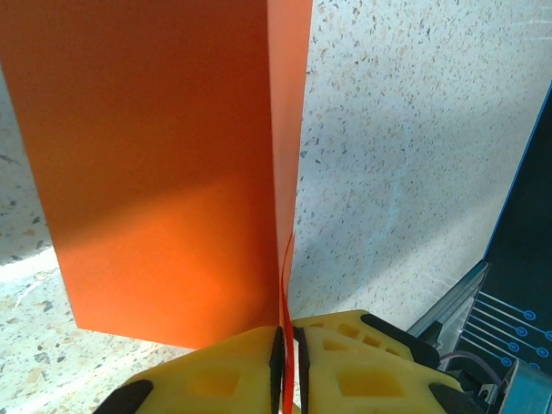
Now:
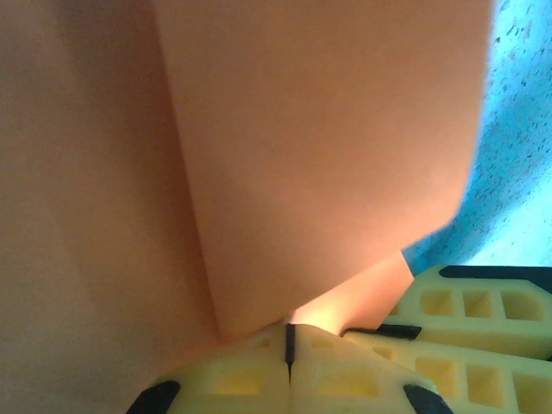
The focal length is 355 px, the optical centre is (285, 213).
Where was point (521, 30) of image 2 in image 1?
[371, 60]
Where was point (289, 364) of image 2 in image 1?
on the gripper
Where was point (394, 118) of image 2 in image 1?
[295, 95]
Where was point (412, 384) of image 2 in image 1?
on the gripper
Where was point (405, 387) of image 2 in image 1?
on the gripper
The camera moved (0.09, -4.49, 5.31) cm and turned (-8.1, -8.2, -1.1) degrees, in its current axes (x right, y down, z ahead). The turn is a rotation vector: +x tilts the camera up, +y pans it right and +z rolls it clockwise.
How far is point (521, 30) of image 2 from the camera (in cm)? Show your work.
Match in image 1: (371, 60)
Lens distortion: small
Corrected for the turn = (371, 60) rotated by (8.1, 8.2, 1.1) degrees = (440, -11)
Shift in x = 440 - 521 = -81 px
Pixels from centre = 440 - 285 = 155 px
Depth = (focal length × move right - pixels from centre × move ahead) / shift = (355 × 0.09 - 155 × 5.31) / (-81) = (31.95 - 823.05) / (-81) = -791.1 / (-81) = 9.8 cm
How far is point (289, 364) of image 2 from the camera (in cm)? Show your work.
Match in image 1: it moves with the camera, so can't triangulate
Depth by eye ≈ 6.8 cm
